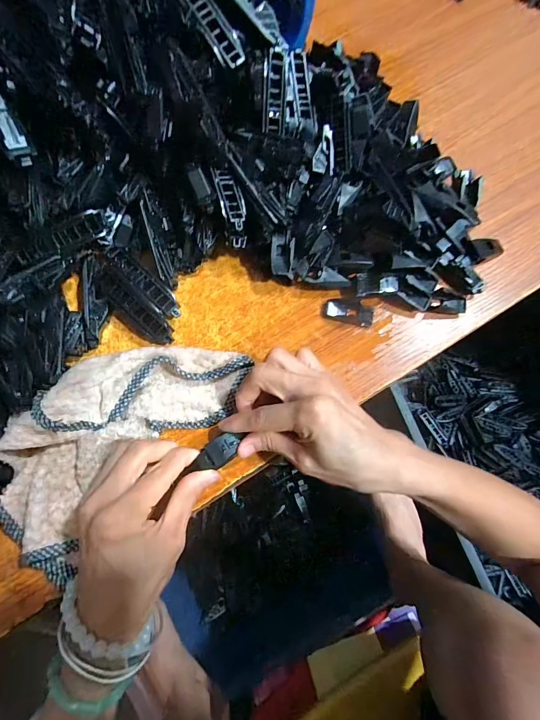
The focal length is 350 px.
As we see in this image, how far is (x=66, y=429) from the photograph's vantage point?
24.5 centimetres

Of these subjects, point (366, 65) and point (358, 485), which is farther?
point (366, 65)

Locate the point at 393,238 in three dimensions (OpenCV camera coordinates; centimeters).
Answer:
(10.3, -10.1, 28.7)

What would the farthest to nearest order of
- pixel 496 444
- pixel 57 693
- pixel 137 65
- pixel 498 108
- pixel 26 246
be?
pixel 496 444 → pixel 498 108 → pixel 26 246 → pixel 137 65 → pixel 57 693

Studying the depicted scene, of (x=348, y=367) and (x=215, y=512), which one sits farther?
(x=215, y=512)

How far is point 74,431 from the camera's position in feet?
0.830

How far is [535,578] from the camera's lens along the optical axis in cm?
27.9

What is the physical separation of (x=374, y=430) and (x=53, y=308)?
10.02 inches

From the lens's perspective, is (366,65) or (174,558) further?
(366,65)

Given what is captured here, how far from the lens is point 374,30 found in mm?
378

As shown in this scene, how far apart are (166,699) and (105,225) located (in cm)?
53.6

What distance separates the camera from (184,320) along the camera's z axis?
29.8 centimetres

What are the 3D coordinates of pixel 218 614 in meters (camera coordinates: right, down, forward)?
(-0.093, 0.460, 0.627)

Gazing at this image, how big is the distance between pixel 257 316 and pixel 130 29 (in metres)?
0.211

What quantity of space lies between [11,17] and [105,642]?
0.382 metres

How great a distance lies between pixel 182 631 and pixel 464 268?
0.725 metres

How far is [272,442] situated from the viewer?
0.246 metres

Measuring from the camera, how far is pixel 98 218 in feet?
0.894

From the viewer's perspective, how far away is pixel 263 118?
0.284 metres

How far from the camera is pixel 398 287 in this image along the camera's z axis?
29.9 cm

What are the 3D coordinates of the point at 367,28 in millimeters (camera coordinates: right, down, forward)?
(107, -362, 379)

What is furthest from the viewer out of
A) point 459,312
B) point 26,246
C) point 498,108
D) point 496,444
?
point 496,444

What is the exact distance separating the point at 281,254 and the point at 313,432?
0.515 feet
